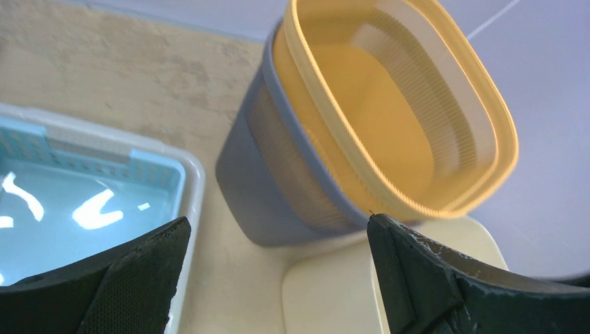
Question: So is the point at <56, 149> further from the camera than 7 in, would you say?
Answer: yes

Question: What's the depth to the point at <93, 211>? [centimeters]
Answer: 37.9 cm

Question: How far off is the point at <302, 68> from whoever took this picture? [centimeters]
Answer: 22.3 cm

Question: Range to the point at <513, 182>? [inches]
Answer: 28.8 in

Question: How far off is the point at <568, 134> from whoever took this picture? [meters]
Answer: 0.638 m

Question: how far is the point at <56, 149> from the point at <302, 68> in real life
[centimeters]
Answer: 30.4 cm

